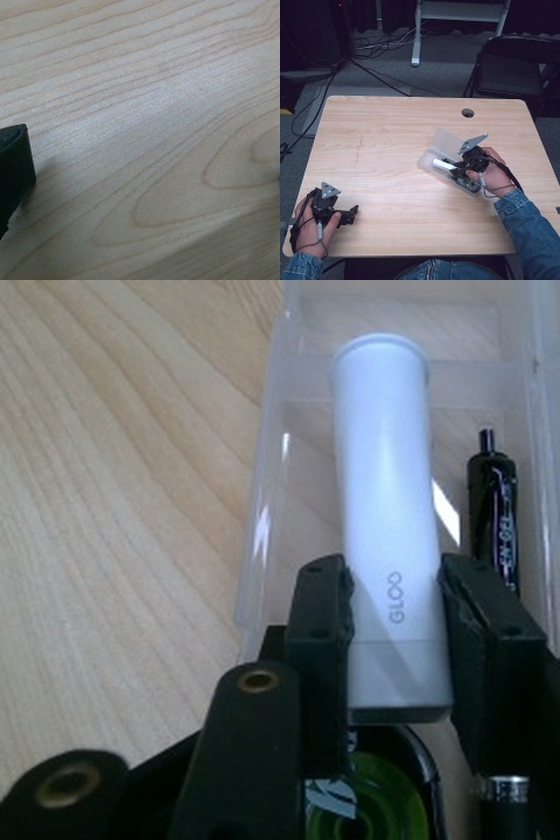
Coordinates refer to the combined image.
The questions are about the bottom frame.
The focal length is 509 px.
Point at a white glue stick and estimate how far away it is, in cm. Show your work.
Position in the image: (383, 476)
Edge pixels: (381, 334), (401, 721)
Size in pixels = √((401 − 381)² + (721 − 334)²) = 388 px
Real size ≈ 7.0 cm
Distance from the camera = focal length × real size / size in pixels = 509 × 7.0 / 388 = 9.2 cm
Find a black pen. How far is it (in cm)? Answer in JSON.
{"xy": [493, 521], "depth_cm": 12.8}
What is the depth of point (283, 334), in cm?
16.2
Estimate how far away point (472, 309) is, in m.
0.166
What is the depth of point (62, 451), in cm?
14.9
